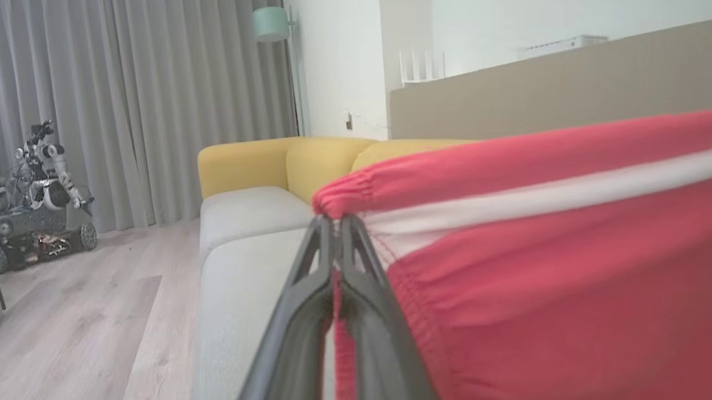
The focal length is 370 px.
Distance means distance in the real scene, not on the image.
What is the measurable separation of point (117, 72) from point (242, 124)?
1101 mm

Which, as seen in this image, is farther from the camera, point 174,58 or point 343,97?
point 174,58

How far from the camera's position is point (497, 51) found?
4.686ft

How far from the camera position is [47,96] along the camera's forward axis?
2.744 m

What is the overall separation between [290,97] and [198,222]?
4.691ft

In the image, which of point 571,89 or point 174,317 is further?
point 174,317

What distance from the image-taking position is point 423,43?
1758mm

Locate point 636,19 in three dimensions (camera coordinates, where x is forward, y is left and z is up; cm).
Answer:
(95.9, -72.6, 46.8)

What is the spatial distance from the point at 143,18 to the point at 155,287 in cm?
237.3

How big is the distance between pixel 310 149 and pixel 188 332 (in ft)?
3.627

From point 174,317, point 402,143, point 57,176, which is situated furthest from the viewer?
point 57,176

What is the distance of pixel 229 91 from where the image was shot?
3.272 meters

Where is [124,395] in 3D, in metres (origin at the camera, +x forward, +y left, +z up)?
(1.080, 0.709, -0.605)

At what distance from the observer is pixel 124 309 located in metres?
1.622

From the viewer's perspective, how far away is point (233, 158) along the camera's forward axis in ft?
8.535

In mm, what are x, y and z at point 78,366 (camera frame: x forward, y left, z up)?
(1220, 974, -589)

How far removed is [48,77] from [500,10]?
3.303 metres

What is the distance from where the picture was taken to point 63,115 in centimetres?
280.4

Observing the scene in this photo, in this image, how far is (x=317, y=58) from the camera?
262.9cm

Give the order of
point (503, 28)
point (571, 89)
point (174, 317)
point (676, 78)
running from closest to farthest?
point (676, 78)
point (571, 89)
point (503, 28)
point (174, 317)

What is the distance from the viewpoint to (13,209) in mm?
2426

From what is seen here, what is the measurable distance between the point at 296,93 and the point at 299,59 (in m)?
0.325

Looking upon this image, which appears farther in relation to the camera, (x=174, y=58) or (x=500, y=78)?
(x=174, y=58)
